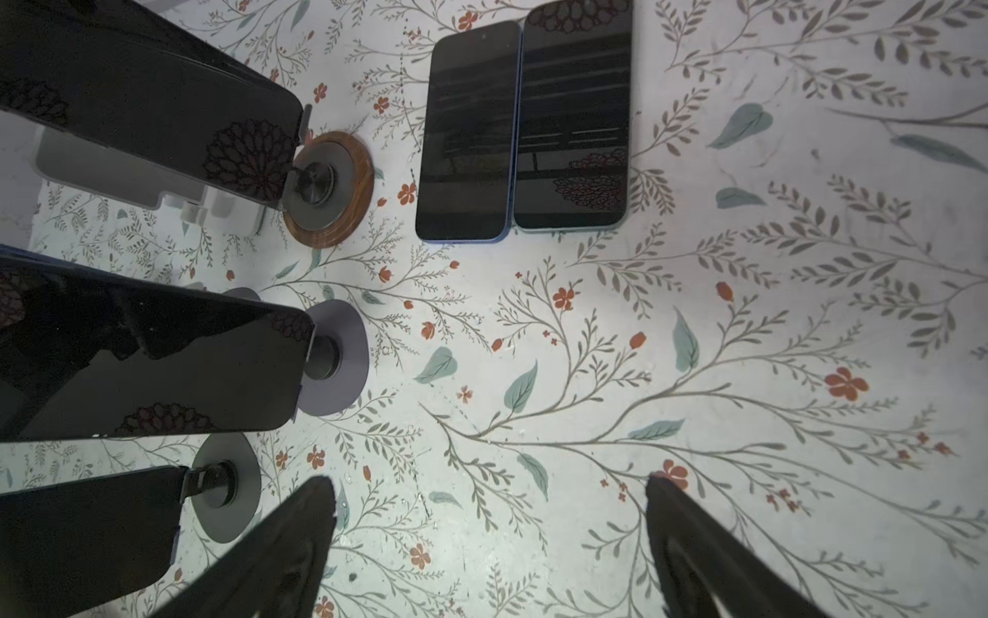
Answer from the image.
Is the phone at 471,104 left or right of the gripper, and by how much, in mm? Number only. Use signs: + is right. -10
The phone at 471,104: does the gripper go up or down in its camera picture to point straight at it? up
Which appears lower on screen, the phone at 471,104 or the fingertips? the fingertips
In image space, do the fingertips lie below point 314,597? no
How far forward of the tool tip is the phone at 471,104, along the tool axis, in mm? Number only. 216
